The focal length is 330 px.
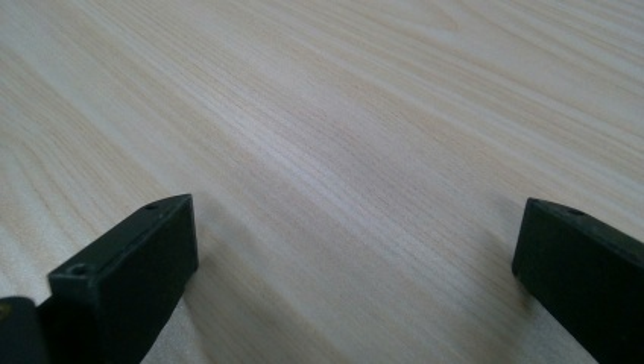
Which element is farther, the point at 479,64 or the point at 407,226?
the point at 479,64

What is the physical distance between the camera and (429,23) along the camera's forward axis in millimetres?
146

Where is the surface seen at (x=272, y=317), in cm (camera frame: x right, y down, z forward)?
(-1.4, 3.8, 9.2)

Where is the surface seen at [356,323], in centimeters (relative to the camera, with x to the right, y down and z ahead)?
(1.0, 3.9, 9.1)

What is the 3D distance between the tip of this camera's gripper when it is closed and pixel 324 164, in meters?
0.015

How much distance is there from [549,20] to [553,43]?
1.5 centimetres

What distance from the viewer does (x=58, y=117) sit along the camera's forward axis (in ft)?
0.404

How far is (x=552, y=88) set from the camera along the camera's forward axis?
0.129 m

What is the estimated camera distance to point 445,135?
119 mm

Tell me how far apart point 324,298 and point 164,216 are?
50mm

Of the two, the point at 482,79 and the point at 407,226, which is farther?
the point at 482,79

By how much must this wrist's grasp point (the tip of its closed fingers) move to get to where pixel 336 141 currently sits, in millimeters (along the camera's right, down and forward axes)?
(-4, -21, 5)

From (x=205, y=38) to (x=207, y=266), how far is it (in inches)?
3.89

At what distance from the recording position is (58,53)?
13.9 cm

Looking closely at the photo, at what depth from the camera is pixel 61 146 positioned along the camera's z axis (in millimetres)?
117

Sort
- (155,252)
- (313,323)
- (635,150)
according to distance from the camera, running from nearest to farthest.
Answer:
(155,252) < (313,323) < (635,150)

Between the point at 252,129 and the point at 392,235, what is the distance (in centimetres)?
6.2

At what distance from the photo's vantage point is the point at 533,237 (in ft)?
0.255

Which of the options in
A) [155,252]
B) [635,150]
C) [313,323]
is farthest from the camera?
[635,150]

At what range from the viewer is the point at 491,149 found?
0.381 ft

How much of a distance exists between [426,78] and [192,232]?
0.342ft

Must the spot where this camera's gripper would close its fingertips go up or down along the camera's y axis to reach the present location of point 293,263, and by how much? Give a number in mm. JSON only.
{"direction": "down", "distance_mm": 18}

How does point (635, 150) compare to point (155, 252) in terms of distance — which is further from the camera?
point (635, 150)

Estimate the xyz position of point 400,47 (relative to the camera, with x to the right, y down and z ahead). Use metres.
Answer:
(0.033, -0.057, 0.139)

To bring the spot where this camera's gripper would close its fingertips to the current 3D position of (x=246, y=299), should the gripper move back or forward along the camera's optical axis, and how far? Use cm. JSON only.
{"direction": "back", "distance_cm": 1.9}

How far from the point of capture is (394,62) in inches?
5.33
